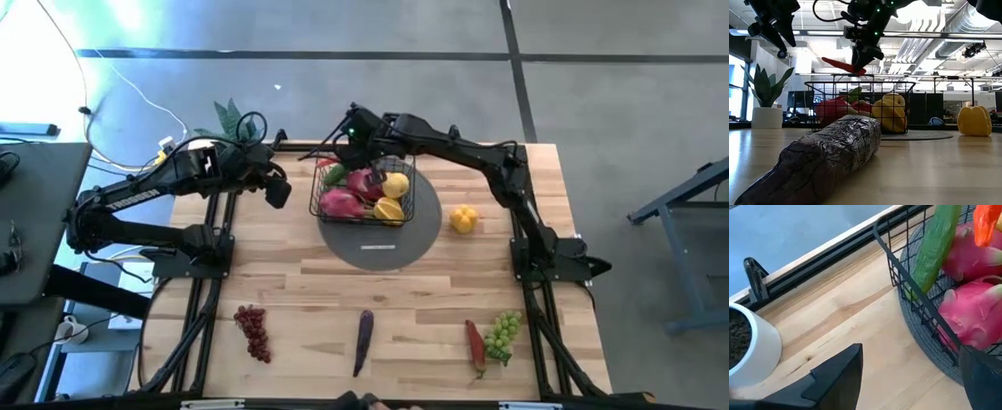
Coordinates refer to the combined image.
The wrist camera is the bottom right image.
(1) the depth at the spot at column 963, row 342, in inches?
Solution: Somewhere near 10.6in.
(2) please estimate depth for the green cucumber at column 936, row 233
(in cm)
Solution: It's roughly 28.7cm from the lens.
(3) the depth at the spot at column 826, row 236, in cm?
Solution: Roughly 160.9cm from the viewpoint.
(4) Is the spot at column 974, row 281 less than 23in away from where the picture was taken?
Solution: Yes.
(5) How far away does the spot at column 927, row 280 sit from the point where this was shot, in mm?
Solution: Around 306mm.
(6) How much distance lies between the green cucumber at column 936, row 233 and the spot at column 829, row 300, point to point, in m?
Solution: Straight line: 0.193m.
